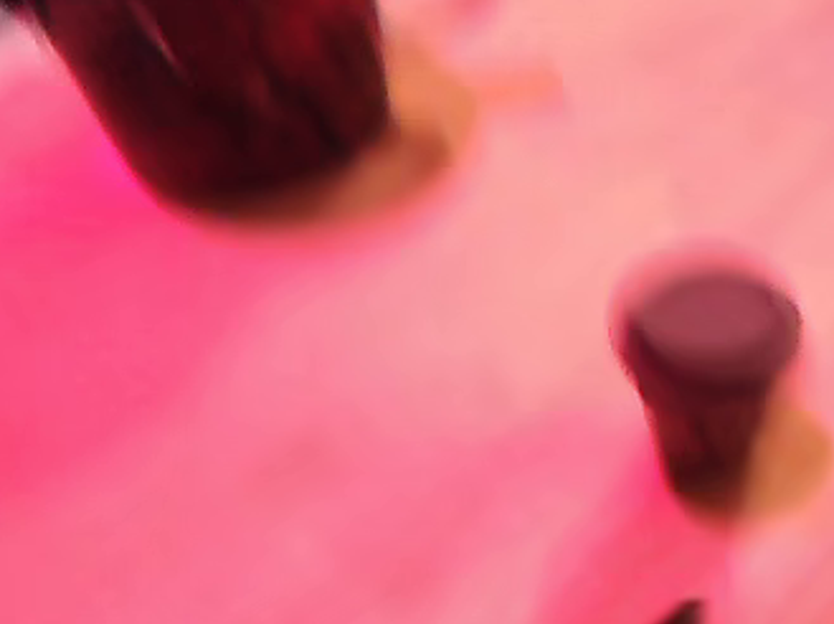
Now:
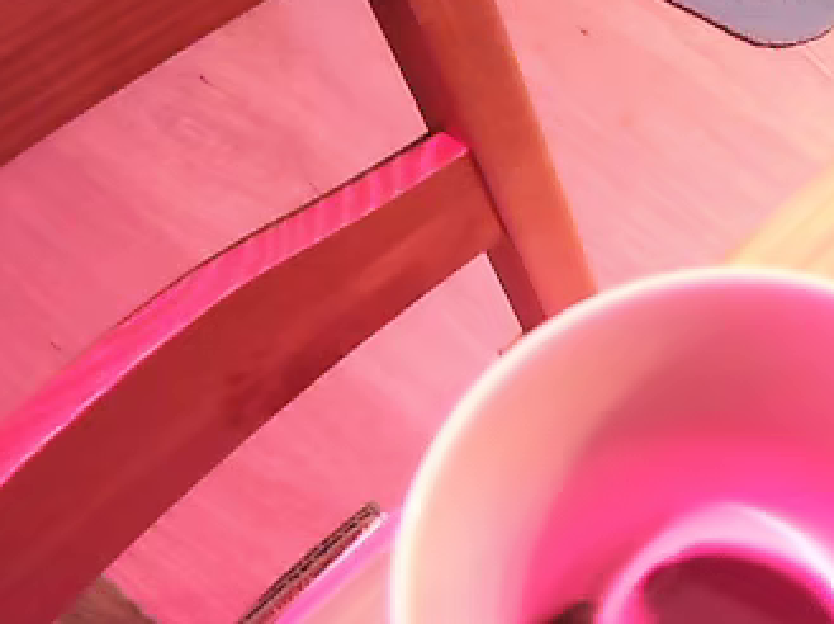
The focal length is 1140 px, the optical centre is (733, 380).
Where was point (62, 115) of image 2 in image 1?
out of view
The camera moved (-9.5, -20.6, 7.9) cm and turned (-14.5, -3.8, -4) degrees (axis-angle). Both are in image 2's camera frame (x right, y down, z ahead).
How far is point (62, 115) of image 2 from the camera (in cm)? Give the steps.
Same point in image 1: out of view, so can't triangulate
Estimated depth ~ 28.7 cm
